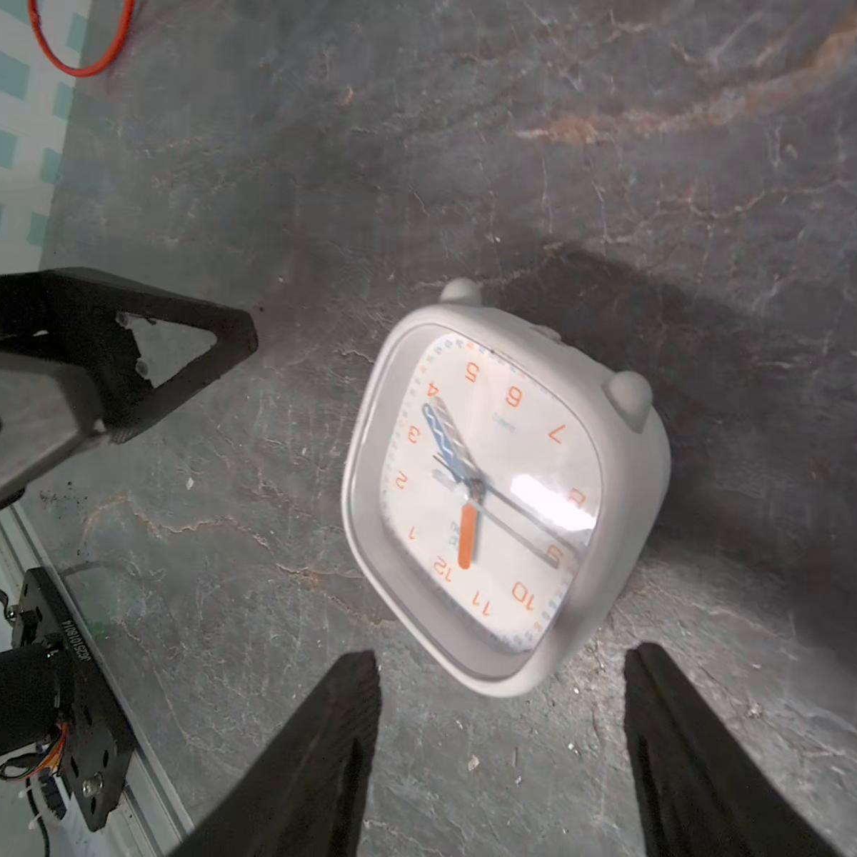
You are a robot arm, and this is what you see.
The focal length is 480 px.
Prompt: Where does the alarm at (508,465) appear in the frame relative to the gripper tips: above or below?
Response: Above.

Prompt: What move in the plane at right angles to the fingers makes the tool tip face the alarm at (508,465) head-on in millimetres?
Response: Right by 1 mm / up by 18 mm.

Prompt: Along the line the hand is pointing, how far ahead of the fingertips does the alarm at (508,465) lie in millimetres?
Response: Roughly 49 mm.

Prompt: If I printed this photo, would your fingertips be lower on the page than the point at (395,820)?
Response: No.

